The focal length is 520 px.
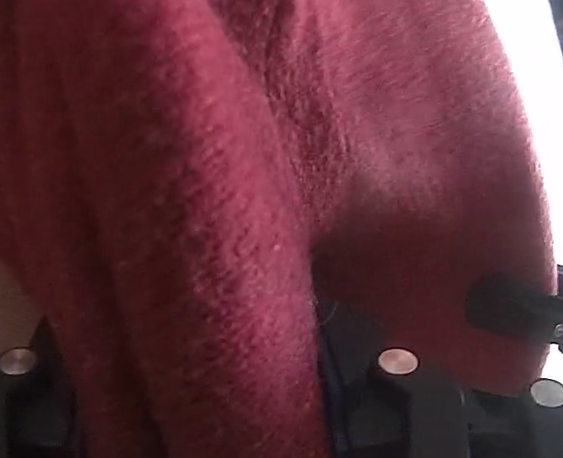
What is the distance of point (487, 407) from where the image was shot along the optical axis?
8.4cm

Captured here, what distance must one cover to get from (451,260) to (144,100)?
0.138 m

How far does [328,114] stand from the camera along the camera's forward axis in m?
0.134

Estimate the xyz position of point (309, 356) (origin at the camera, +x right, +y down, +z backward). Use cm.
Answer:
(0.5, 2.2, -8.5)

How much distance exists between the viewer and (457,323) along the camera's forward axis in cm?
18.3

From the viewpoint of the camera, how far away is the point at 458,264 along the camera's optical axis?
0.180 meters

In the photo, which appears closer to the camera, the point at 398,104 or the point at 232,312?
the point at 232,312

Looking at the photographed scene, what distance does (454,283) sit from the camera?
0.181 m

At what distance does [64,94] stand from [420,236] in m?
0.128

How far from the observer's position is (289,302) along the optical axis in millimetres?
83

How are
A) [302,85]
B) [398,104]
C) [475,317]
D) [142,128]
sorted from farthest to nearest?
[475,317] > [398,104] > [302,85] > [142,128]

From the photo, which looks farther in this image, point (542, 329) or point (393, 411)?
point (542, 329)

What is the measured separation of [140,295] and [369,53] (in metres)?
0.111

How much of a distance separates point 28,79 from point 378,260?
0.401 feet

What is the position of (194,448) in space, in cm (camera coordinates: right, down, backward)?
(-1.2, 3.4, -7.4)

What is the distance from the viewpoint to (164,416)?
0.247 feet

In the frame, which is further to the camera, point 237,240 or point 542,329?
point 542,329

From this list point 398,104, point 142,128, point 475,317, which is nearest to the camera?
point 142,128

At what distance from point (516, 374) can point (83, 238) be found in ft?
0.576

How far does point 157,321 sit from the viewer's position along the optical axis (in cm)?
7.3

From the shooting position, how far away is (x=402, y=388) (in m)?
0.080

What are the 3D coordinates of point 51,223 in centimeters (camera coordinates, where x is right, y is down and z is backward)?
(-3.7, 0.0, -7.9)

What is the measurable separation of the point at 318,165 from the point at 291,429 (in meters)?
0.074
